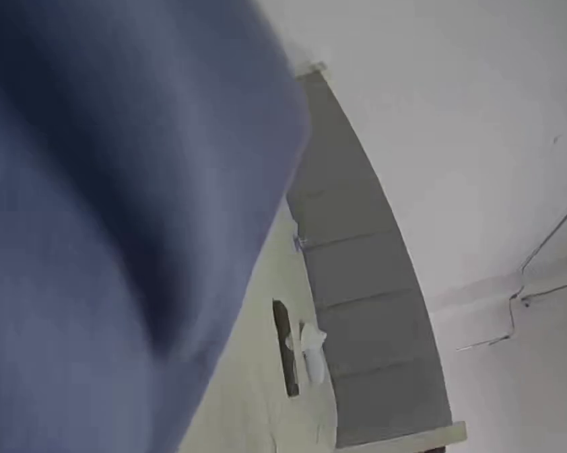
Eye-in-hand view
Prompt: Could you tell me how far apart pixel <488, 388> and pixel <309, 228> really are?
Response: It comes to 4283 mm.

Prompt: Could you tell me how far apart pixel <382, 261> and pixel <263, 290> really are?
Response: It comes to 508 mm.

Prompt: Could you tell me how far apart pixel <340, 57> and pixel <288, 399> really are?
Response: It comes to 1240 mm.

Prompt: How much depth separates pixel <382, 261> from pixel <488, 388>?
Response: Pixel <488, 388> is farther by 3091 mm.

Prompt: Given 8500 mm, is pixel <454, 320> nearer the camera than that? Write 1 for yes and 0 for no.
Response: 1

